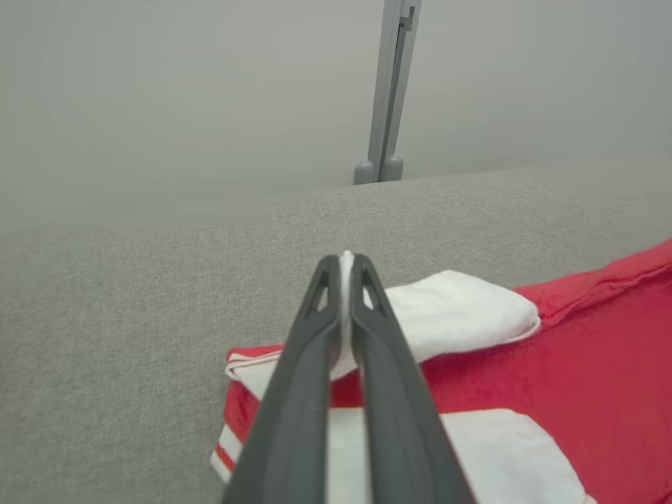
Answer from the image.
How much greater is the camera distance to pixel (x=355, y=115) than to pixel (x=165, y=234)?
approximately 10.9 in
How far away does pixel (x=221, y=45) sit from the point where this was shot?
approximately 18.5 in
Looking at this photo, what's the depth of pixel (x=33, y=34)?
approximately 16.4 in
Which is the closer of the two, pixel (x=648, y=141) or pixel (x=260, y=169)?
pixel (x=260, y=169)
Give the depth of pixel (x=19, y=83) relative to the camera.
approximately 17.6 in
